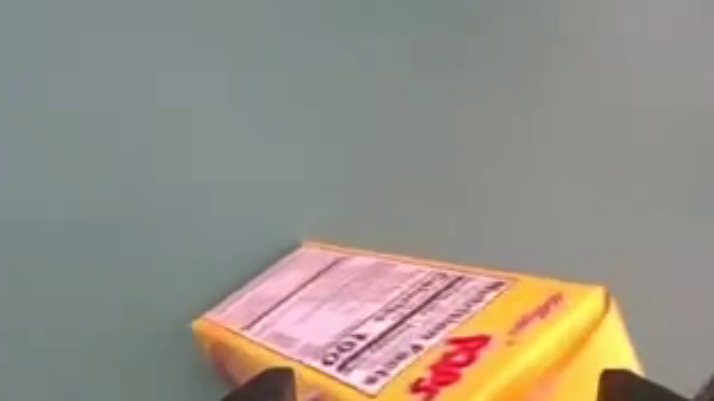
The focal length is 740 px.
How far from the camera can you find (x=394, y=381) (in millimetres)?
126

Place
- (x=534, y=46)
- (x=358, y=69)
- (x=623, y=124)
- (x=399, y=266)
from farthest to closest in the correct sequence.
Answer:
(x=623, y=124) → (x=534, y=46) → (x=358, y=69) → (x=399, y=266)

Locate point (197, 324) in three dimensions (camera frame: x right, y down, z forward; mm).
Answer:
(-43, 34, 201)

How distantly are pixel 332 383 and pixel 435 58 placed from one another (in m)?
0.14

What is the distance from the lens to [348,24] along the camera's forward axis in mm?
231

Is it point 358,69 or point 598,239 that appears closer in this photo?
point 358,69

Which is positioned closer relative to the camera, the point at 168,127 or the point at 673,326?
the point at 168,127

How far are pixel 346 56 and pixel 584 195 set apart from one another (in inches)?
4.48

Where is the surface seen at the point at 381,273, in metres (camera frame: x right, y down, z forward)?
(0.006, 0.017, 0.173)

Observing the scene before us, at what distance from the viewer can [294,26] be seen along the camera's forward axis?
0.727 ft

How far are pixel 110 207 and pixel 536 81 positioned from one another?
155 millimetres

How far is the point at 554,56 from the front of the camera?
27.4cm

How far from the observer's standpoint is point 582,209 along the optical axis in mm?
284

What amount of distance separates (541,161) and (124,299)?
0.507ft

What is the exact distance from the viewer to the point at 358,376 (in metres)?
0.13

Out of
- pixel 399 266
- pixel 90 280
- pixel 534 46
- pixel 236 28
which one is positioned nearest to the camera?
pixel 399 266

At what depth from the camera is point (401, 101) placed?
24.1 centimetres

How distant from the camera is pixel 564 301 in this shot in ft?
0.41

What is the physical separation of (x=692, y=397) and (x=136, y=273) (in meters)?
0.26

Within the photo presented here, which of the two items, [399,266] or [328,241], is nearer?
[399,266]

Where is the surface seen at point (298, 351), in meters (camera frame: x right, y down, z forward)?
(-0.012, 0.032, 0.154)

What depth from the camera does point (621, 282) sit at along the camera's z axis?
297 millimetres

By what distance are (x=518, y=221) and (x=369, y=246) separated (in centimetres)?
6.3
